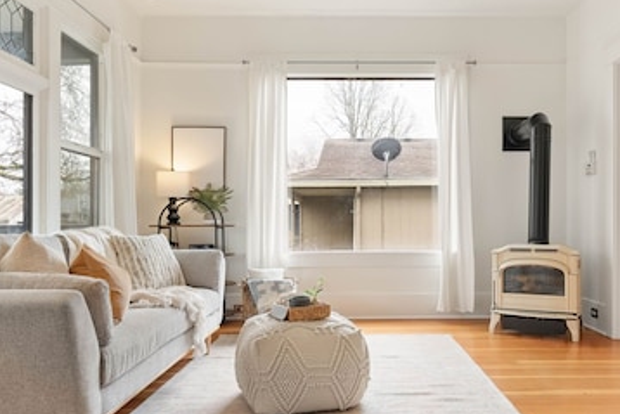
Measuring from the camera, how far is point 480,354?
3797 mm

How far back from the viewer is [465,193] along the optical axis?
16.7 feet

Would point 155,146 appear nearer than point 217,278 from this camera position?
No

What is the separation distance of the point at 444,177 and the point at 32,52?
339 cm

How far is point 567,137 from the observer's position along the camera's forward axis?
5.21 metres

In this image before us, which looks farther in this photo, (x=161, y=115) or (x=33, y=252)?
(x=161, y=115)

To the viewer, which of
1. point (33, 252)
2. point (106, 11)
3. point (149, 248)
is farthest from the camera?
point (106, 11)

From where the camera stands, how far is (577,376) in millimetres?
3196

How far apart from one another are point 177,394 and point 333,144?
10.2 feet

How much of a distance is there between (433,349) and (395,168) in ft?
6.70

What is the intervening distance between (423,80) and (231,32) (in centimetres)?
190

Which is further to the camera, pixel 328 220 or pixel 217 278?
pixel 328 220

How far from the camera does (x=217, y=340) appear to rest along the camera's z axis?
14.4ft

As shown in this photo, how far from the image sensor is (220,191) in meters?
5.24

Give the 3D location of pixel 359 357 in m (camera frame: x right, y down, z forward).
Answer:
(0.24, 0.73, 2.63)

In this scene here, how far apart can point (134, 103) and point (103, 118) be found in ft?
1.94

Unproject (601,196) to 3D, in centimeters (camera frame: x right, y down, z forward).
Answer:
(249, -9, 453)

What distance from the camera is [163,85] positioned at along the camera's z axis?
5518mm

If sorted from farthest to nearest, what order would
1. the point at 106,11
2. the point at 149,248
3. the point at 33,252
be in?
the point at 106,11
the point at 149,248
the point at 33,252

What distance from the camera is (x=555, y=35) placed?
5.27 meters

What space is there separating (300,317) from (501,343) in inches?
83.6

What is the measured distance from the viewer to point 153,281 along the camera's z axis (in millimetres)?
3686

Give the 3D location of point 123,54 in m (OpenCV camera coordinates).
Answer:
(-1.55, -1.27, 4.93)
